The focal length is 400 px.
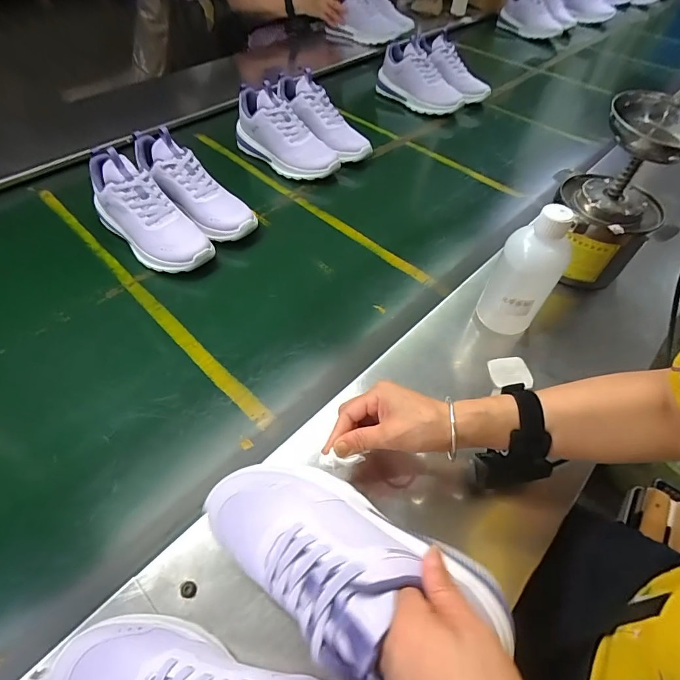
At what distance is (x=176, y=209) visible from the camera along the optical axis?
2.130ft

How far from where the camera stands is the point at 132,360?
53.2 centimetres

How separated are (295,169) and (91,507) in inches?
26.83

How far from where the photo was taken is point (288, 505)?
33.0cm

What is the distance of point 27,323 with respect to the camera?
57.7 cm

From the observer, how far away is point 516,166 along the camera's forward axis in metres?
0.960

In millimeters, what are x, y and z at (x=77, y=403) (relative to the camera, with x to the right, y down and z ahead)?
(-326, 79, 492)

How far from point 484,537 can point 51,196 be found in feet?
3.165

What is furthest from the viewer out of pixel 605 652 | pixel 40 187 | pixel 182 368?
pixel 40 187

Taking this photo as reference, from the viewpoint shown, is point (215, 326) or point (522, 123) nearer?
point (215, 326)

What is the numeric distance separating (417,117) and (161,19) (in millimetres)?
1866

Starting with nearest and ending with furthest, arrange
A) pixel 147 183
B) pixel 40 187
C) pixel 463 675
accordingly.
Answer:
pixel 463 675 → pixel 147 183 → pixel 40 187

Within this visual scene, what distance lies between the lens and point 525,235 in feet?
1.563

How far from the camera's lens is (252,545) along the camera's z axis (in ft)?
1.053

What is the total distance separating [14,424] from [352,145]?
0.775 metres

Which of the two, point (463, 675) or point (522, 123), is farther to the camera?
point (522, 123)

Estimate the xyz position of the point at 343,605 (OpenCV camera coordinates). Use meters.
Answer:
(0.002, 0.169, 0.252)

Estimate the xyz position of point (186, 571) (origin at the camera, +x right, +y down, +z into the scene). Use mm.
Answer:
(-145, 217, 372)

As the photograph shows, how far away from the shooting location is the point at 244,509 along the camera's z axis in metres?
0.339

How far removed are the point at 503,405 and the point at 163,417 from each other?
391 millimetres

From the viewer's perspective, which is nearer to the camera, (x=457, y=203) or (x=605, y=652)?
(x=605, y=652)

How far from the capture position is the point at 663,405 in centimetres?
33.3

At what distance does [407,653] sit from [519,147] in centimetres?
127.2
